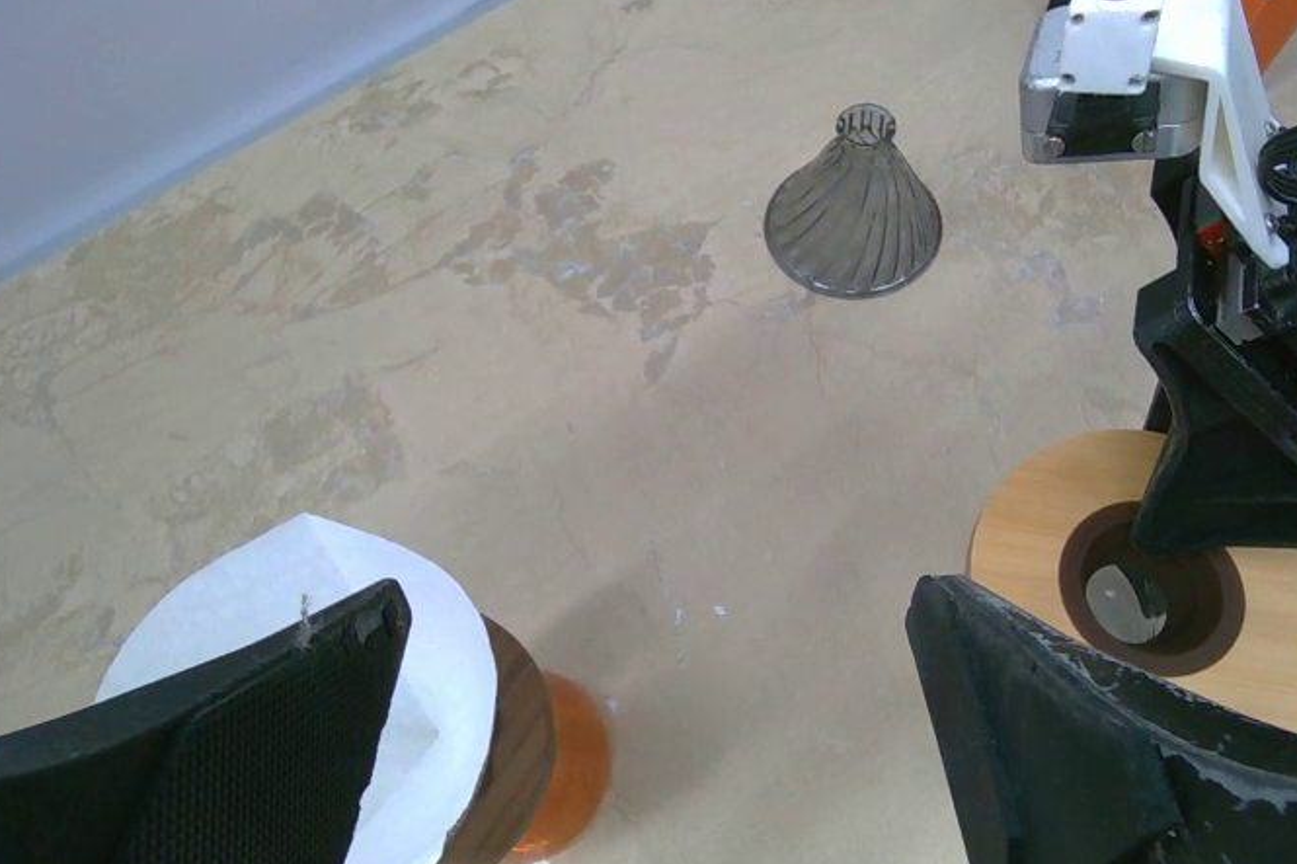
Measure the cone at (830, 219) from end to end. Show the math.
Physical size ≈ 9.4 cm
Endpoints: (771, 249), (914, 177)
Size in the image = √((914 − 771)² + (249 − 177)²) = 160 px
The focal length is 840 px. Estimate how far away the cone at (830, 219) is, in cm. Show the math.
Distance = focal length × physical size ÷ size in the image = 840 × 9.4 ÷ 160 = 49.4 cm
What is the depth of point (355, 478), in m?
0.48
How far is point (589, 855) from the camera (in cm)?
39.3
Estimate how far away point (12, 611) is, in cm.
46.1
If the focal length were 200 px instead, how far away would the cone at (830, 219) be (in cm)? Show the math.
Distance = focal length × physical size ÷ size in the image = 200 × 9.4 ÷ 160 = 11.8 cm
